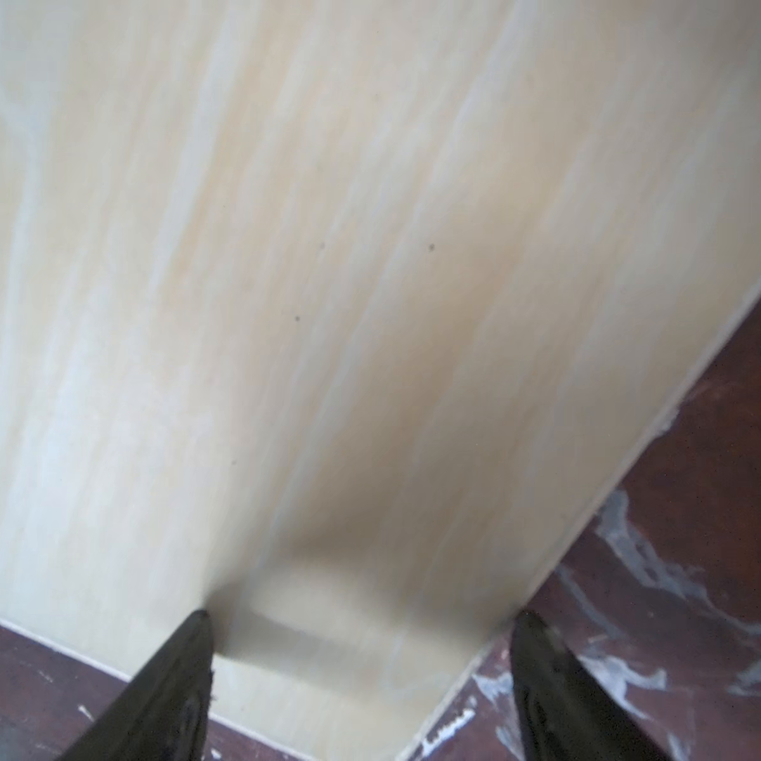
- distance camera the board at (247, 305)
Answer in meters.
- That's 0.082 metres.
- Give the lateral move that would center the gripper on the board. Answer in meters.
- 0.022 metres left to line up with the board.
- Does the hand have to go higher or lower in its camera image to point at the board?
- Up from the camera's view.
